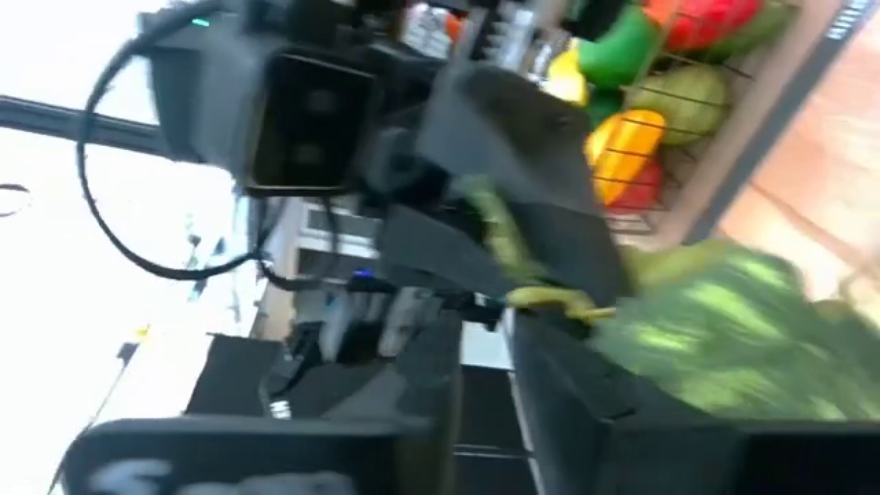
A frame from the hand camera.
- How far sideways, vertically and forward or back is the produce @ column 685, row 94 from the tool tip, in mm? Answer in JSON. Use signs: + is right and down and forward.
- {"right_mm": 209, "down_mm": -48, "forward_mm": 328}
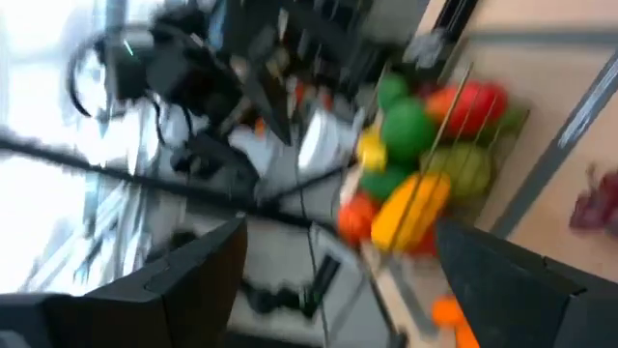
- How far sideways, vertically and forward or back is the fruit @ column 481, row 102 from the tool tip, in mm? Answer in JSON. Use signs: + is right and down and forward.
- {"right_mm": 181, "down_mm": -10, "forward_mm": 259}
